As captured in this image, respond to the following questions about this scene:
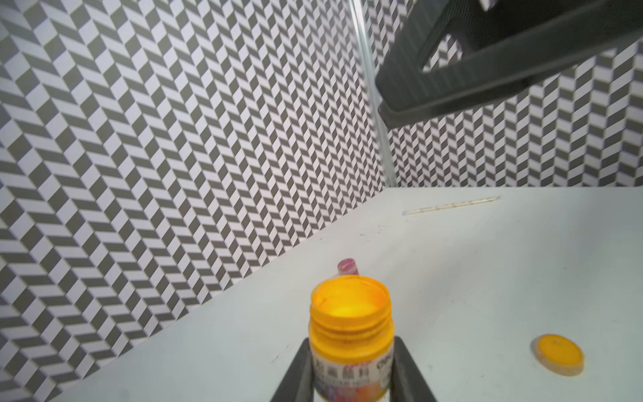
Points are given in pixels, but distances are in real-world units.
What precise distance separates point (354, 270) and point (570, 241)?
321 mm

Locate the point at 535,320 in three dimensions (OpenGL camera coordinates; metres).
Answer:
(0.208, -0.104, -0.241)

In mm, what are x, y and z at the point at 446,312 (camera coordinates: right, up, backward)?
(130, -112, -280)

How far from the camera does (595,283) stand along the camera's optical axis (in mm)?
257

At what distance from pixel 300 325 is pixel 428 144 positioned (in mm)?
612

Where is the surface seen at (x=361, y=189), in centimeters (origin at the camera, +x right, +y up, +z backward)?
(7.1, 8.6, -78.0)

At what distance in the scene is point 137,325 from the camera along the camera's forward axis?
440 millimetres

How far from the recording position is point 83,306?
393 mm

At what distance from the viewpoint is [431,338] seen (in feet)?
0.84

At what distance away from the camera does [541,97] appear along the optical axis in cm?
49.2

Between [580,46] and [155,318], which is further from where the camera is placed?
[155,318]

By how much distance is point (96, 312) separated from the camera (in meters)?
0.40

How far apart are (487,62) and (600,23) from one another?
0.03 metres

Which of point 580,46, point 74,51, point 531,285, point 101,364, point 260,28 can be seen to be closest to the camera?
point 580,46

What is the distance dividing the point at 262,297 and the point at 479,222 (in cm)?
43.6

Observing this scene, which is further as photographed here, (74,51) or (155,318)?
(155,318)

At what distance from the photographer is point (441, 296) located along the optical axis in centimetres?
30.4

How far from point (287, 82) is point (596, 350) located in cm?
68.4

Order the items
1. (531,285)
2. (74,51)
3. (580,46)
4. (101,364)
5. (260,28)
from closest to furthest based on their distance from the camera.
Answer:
(580,46), (531,285), (74,51), (101,364), (260,28)

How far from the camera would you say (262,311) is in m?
0.39

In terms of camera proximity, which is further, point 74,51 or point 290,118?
point 290,118

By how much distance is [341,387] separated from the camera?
0.07m

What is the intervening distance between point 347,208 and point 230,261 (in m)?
0.38
